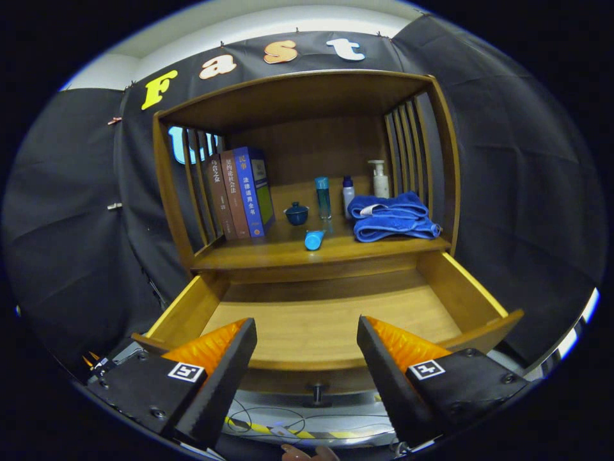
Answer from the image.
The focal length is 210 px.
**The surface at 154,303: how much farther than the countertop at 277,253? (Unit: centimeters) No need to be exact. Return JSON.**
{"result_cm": 84}

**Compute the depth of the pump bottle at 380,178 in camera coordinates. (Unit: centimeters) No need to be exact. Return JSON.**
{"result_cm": 57}

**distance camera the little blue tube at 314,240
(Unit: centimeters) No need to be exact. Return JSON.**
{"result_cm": 42}

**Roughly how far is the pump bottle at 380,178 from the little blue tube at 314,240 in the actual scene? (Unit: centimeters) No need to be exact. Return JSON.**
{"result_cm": 32}

